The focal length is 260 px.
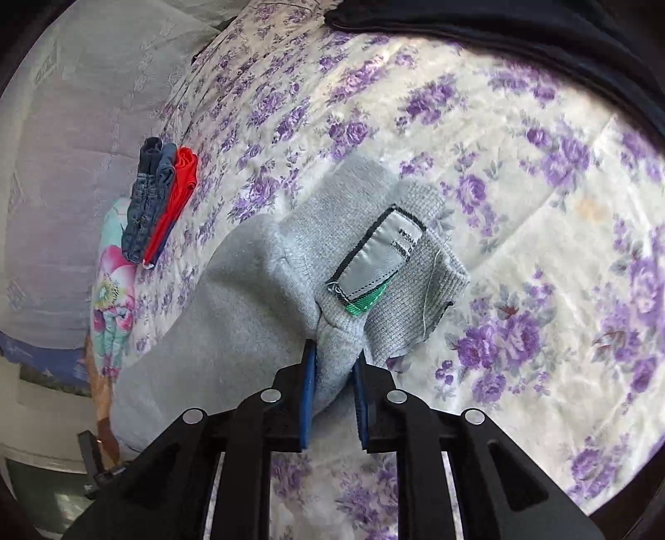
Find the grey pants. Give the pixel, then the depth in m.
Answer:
(233,298), 0.148 m

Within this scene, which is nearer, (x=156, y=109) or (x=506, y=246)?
(x=506, y=246)

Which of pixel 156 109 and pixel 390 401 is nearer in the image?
pixel 390 401

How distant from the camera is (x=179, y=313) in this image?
30.0 centimetres

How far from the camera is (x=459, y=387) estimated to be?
102mm

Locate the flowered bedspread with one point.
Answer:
[541,249]

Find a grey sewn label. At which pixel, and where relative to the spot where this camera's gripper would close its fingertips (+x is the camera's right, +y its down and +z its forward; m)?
(375, 257), offset (0.018, -0.048, -0.016)

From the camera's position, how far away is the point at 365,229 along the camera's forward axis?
0.399ft

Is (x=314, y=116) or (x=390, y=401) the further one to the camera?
(x=314, y=116)

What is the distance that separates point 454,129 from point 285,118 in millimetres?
203

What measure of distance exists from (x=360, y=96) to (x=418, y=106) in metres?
0.066

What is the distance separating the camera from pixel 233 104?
385 millimetres

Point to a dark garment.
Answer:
(498,36)

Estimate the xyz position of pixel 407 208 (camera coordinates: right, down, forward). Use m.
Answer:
(0.036, -0.037, 0.119)

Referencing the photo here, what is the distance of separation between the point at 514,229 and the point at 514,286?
0.028m

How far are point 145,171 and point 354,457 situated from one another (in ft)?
1.670

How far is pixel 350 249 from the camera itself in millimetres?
120

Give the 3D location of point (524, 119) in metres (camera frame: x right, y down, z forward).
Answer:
(0.116, -0.099, 0.099)

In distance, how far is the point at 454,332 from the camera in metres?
0.110

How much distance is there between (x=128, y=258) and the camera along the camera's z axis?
0.403m

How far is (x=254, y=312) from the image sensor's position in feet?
0.454
